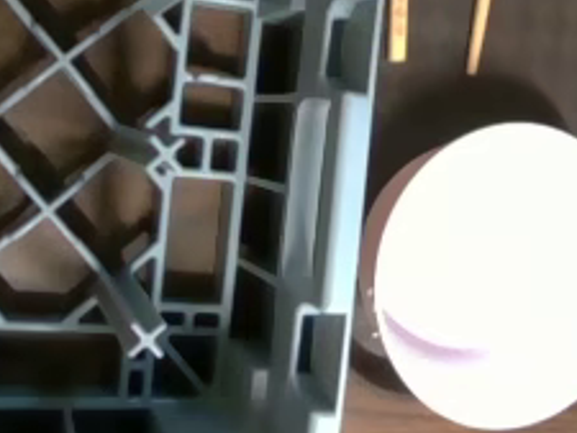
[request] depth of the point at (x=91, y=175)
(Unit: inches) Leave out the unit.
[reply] 12.2
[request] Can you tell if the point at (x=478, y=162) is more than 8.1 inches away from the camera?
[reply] yes
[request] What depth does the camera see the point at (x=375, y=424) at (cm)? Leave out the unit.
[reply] 37.2
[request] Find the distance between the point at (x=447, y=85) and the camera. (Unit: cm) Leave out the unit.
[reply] 35.9
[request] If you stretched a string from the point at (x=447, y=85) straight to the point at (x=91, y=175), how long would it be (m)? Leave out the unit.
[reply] 0.156
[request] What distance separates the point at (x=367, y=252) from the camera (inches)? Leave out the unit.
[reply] 13.6
